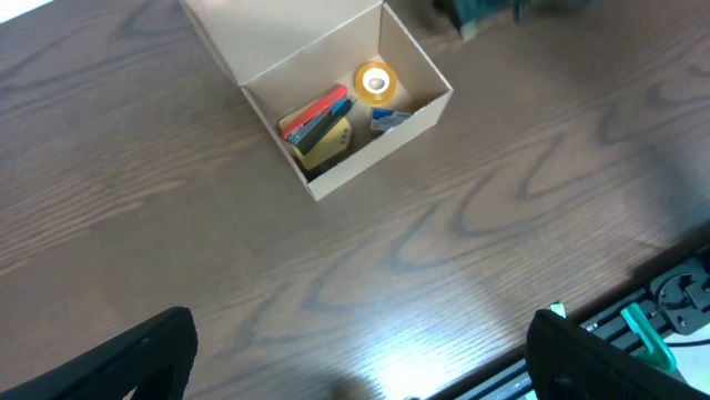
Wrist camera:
Suppose a gust pushed the lid leftward in the camera's view. Would that bring it nearer to the yellow tape roll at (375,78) side to side? -> no
Is the lid's pixel column index in the image lower than the yellow tape roll's? -> yes
